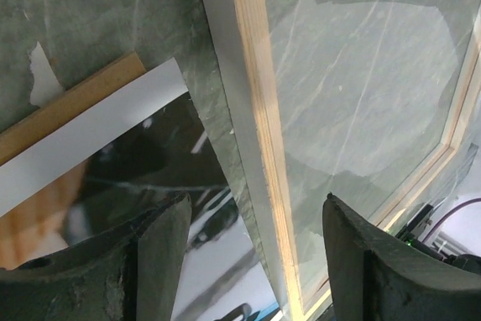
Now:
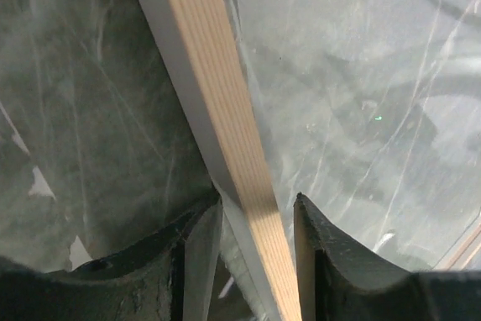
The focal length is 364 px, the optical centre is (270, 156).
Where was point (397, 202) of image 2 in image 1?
[365, 102]
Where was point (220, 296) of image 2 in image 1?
[193, 151]
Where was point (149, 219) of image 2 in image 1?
[116, 44]
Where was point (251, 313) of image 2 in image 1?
[225, 182]
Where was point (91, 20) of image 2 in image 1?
out of view
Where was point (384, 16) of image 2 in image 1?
out of view
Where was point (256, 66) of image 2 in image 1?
out of view
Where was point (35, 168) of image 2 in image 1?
out of view
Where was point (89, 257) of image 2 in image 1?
[53, 73]
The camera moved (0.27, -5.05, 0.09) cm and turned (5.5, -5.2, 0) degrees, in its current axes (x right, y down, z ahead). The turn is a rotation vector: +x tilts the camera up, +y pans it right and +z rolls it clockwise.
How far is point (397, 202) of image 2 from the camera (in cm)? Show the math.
Match in image 1: (365, 102)
Lens distortion: small
With the camera's turn undone = (365, 102) rotated by (-5.5, 5.2, 0) degrees = (400, 136)
Disparity in y = 136 - 202 = -66 px
Pixels from centre = 136 - 156 = -20 px
Depth = (focal length · move down - pixels from centre · move ahead) / disparity = (364 · (-5.05) - (-20) · 0.09) / (-66) = (-1838.2 - (-1.8)) / (-66) = -1836.4 / (-66) = 27.8 cm
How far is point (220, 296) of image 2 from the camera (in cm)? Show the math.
Match in image 1: (193, 151)
Lens distortion: small
With the camera's turn undone = (193, 151) rotated by (-5.5, 5.2, 0) degrees = (227, 186)
Disparity in y = 186 - 296 = -110 px
Pixels from centre = 186 - 156 = 30 px
Depth = (focal length · move down - pixels from centre · move ahead) / disparity = (364 · (-5.05) - 30 · 0.09) / (-110) = (-1838.2 - 2.7) / (-110) = -1840.9 / (-110) = 16.7 cm
